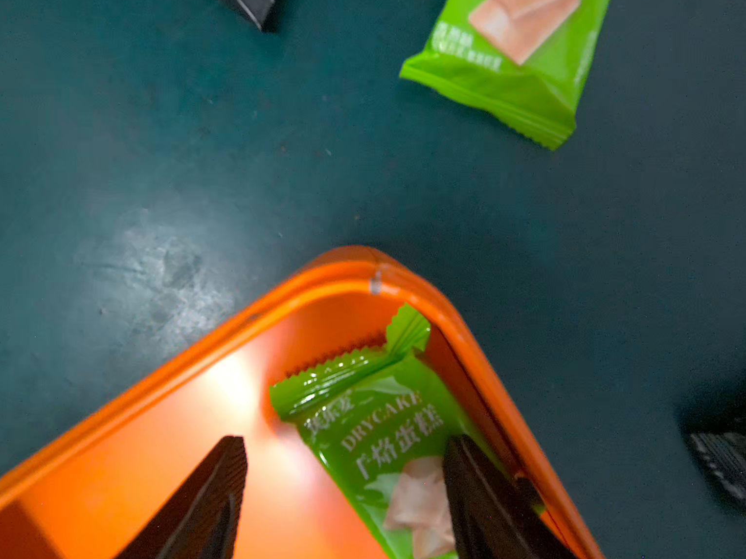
What is the remaining forward travel for the fingers to reach the orange box at x=102, y=458 in inches? Number only.
0.6
does the gripper need to shift right to line up with the orange box at x=102, y=458
No
